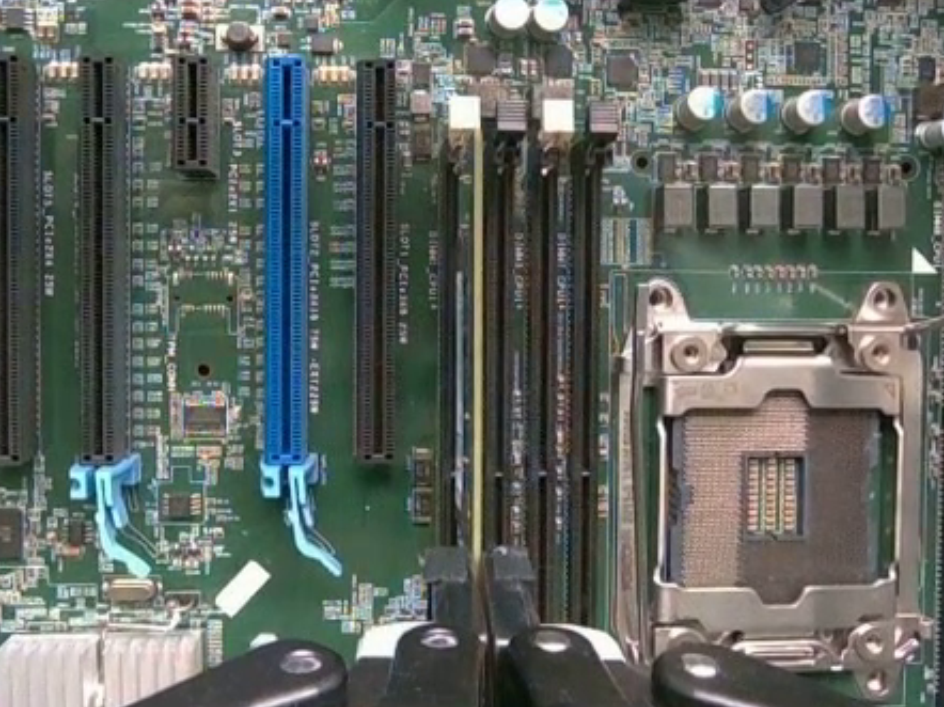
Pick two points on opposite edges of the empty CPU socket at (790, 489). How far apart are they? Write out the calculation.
True span ≈ 6.8 cm
Opposite edges: (649, 486), (921, 492)
Span in pixels = √((921 - 649)² + (492 - 486)²) = 272 px
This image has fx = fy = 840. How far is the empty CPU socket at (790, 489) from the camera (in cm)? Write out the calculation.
Distance from the camera = focal length · true span / span in pixels = 840 · 6.8 / 272 = 21.0 cm
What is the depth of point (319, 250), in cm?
19.6
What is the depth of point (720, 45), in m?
0.201
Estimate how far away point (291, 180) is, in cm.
18.9
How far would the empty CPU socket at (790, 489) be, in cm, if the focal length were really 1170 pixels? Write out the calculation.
Distance from the camera = focal length · true span / span in pixels = 1170 · 6.8 / 272 = 29.2 cm
